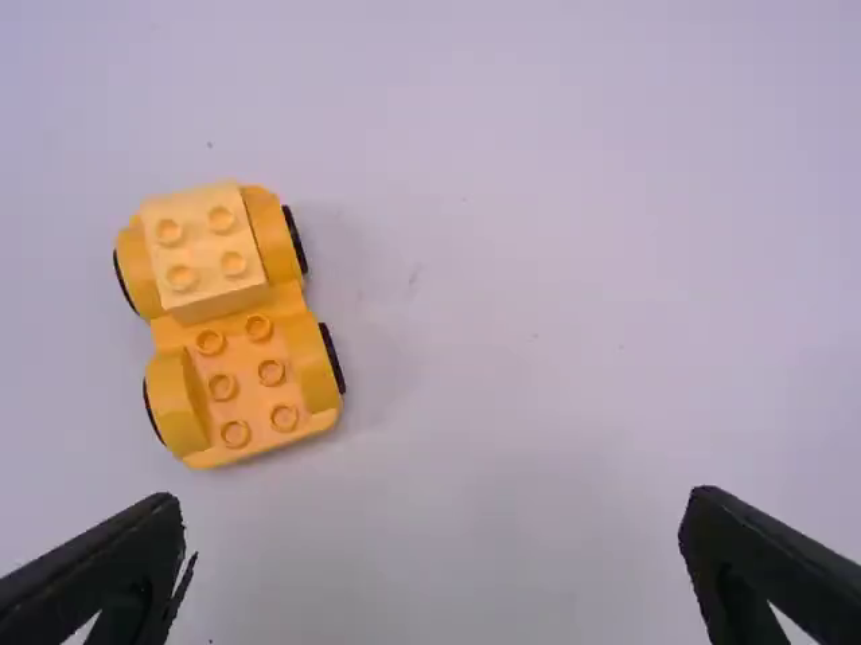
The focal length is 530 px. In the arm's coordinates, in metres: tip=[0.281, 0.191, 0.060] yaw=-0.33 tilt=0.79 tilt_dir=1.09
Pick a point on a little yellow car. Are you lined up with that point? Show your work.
Little yellow car: pixel (249, 371)
Spot straight below the gripper: (397, 515)
Offset right in the picture ≈ -0.051 m
Offset up in the picture ≈ 0.046 m
Picture right, in the arm's axes = (cos(yaw), sin(yaw)) = (cos(-0.33), sin(-0.33)) = (0.946, -0.324)
Picture up, in the arm's axes = (-sin(yaw), cos(yaw)) = (0.324, 0.946)
Move = offset right × picture right + offset up × picture up = -0.051 × (0.946, -0.324) + 0.046 × (0.324, 0.946) = (-0.033, 0.060) m
Goal = tip + move = (0.281, 0.191) + (-0.033, 0.060) = (0.248, 0.251) m
Distance to move = √((-0.033)² + 0.060²) = 0.068 m
Lined up (within 0.02 m)? 0.068 ≥ 0.02, so no
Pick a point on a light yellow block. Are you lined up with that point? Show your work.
Light yellow block: pixel (207, 255)
Spot straight below the gripper: (397, 515)
Offset right in the picture ≈ -0.063 m
Offset up in the picture ≈ 0.079 m
Picture right, in the arm's axes = (cos(yaw), sin(yaw)) = (cos(-0.33), sin(-0.33)) = (0.946, -0.324)
Picture up, in the arm's axes = (-sin(yaw), cos(yaw)) = (0.324, 0.946)
Move = offset right × picture right + offset up × picture up = -0.063 × (0.946, -0.324) + 0.079 × (0.324, 0.946) = (-0.034, 0.095) m
Goal = tip + move = (0.281, 0.191) + (-0.034, 0.095) = (0.247, 0.286) m
Distance to move = √((-0.034)² + 0.095²) = 0.101 m
Lined up (within 0.02 m)? 0.101 ≥ 0.02, so no
